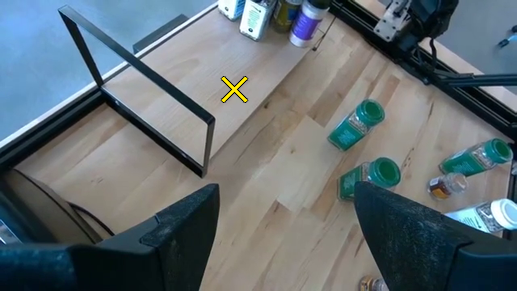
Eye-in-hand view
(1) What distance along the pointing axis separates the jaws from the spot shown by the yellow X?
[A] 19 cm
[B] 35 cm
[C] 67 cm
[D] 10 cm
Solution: B
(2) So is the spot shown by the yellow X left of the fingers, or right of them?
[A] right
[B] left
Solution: B
